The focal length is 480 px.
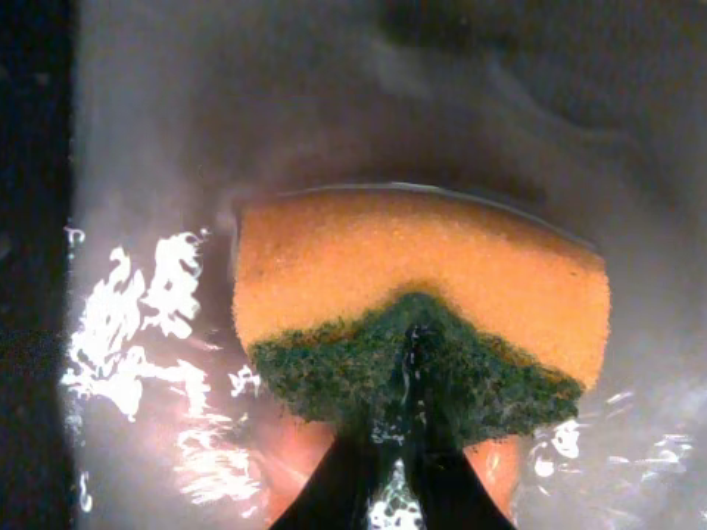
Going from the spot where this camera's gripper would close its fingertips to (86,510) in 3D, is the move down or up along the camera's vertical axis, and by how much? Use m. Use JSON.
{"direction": "down", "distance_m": 0.019}

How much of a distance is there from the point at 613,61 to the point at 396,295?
0.166 ft

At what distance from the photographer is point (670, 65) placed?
0.236ft

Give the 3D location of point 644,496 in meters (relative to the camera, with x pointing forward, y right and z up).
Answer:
(0.104, 0.067, -0.054)

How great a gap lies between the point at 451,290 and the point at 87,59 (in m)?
0.07

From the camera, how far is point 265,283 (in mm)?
74

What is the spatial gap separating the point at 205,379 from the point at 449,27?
7.7 cm

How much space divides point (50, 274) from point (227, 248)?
0.03m

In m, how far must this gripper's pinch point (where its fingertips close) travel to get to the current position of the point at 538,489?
0.04

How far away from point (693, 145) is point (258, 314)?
0.08m

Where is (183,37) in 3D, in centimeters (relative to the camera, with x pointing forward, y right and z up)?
(7.4, -2.5, 3.4)

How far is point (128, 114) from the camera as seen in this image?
3.09 inches

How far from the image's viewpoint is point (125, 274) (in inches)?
3.48

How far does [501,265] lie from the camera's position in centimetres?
7.1

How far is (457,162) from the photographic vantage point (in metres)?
0.08

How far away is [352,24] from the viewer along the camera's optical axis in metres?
0.07

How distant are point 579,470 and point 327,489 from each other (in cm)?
6.8

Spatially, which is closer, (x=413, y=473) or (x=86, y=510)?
(x=413, y=473)

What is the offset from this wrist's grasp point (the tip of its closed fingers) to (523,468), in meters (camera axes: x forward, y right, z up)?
(0.006, 0.029, -0.010)

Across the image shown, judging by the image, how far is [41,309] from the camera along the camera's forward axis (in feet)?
0.28

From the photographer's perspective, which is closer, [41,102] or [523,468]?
[41,102]

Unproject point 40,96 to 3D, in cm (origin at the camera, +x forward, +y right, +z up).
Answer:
(7.3, -4.5, 2.4)

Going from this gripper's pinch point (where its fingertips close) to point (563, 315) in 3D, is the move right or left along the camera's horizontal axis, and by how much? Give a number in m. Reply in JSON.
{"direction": "right", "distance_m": 0.025}

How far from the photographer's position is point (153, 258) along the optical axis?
0.285ft

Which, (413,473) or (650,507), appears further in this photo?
(650,507)
